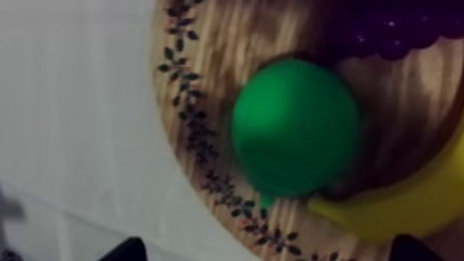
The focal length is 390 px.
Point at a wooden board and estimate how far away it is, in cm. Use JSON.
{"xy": [236, 33], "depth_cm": 22.7}
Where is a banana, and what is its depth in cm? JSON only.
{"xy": [459, 165], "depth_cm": 17.8}
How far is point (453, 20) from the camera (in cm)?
15.4
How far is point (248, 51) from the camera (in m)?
0.229
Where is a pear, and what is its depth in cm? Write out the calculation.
Position in the image: (297, 126)
Opposite edges: (263, 66), (324, 187)
Apparent size = sqrt((324 - 263)^2 + (187 - 66)^2) = 136 px
Physical size: about 6.6 cm
Depth = focal length * physical size / apparent size = 390 * 6.6 / 136 = 18.9 cm
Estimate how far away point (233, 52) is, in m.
0.231
